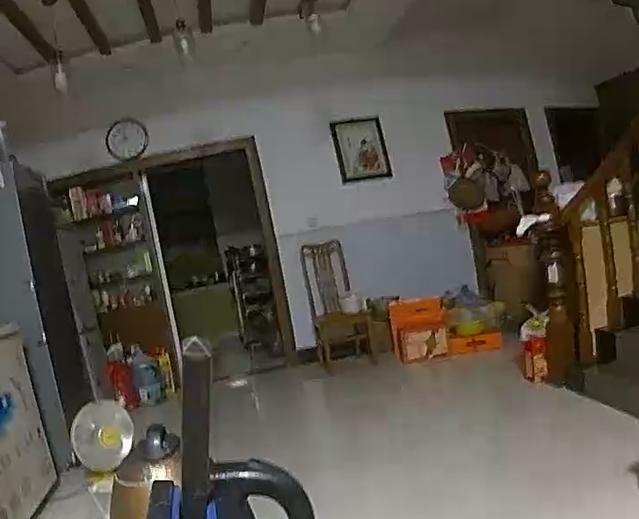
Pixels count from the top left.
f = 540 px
(1) Tell me the distance between the surface at (403, 248) and the surface at (212, 107). Give it in feet.
Solution: About 6.6 ft.
(2) Tell me how far into the scene the surface at (446, 200) sits, measured from the camera. Give it in feet.
Solution: About 15.7 ft.
(3) Estimate the distance between the camera and the surface at (403, 248). Give it in feet.
Solution: About 15.5 ft.
(4) which is deeper the surface at (212, 107) or the surface at (14, 15)
Solution: The surface at (212, 107).
(5) Along the viewing direction, how far away is the surface at (488, 293)? Give it in feet.
Solution: About 15.6 ft.
(6) Taking depth into account, what's the distance between the surface at (181, 214) and the surface at (14, 15)? Give it in feet.
Solution: About 8.0 ft.
(7) please estimate depth for the surface at (511, 112)
Give it in feet.
Solution: About 16.0 ft.
